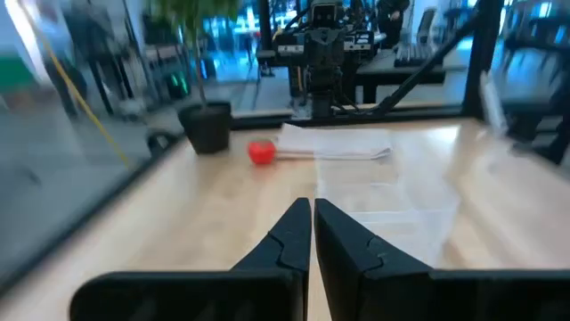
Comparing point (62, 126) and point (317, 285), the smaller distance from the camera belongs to point (317, 285).
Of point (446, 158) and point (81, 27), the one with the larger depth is point (81, 27).
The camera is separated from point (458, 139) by 0.601 metres.
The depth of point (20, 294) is 0.320 metres.
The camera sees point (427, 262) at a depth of 0.314 metres.
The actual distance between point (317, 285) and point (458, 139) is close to 0.479 metres.
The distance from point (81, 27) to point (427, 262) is 4.767 metres.
